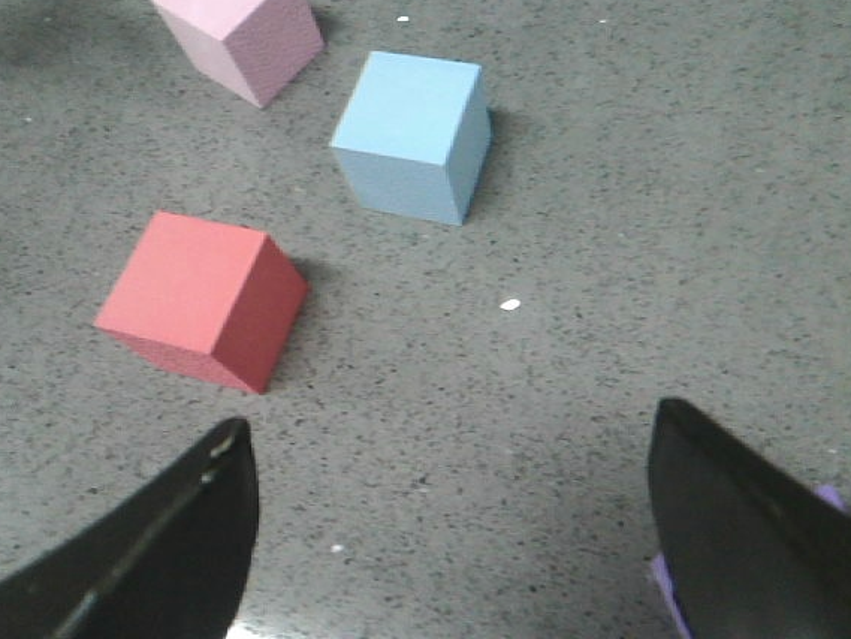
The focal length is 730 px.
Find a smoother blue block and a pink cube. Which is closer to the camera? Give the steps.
Smoother blue block: pixel (412, 138), depth ≈ 34.7 cm
Pink cube: pixel (235, 9), depth ≈ 41.0 cm
Comparison: 34.7 < 41.0
Closer: smoother blue block
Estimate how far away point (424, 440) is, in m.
0.344
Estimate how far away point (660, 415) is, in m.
0.109
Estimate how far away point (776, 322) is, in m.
0.345
